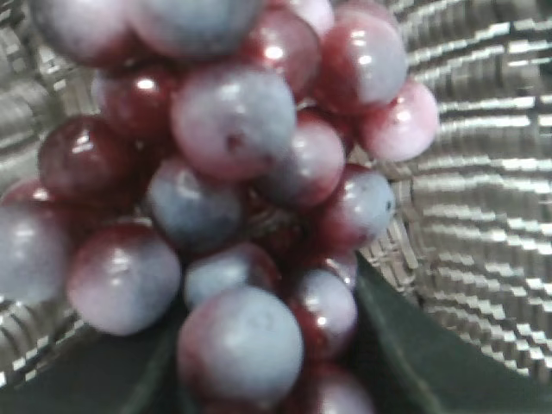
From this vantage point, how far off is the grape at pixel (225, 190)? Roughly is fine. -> 8 cm
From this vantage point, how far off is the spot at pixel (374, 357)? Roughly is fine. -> 9 cm
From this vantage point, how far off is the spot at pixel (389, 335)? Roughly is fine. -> 9 cm
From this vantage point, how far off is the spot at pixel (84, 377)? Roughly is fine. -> 6 cm
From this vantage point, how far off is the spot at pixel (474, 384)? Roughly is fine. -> 6 cm
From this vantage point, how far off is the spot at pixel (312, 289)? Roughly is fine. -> 9 cm
